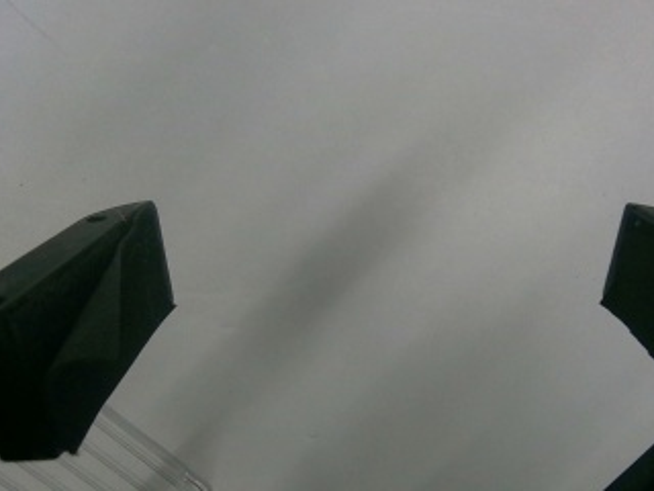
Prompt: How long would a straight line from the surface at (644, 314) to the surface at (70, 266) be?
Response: roughly 0.098 m

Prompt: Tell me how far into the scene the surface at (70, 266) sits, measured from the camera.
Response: Roughly 0.066 m.

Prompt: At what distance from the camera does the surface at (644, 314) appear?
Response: 0.079 m.

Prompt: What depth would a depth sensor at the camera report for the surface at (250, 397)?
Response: Close to 0.175 m.

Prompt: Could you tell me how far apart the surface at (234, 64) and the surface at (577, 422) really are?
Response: Around 0.196 m.

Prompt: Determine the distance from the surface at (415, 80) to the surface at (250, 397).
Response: Roughly 0.135 m in a straight line.

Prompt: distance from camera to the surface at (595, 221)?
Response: Its depth is about 0.165 m.

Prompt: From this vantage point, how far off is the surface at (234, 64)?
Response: Approximately 0.156 m.

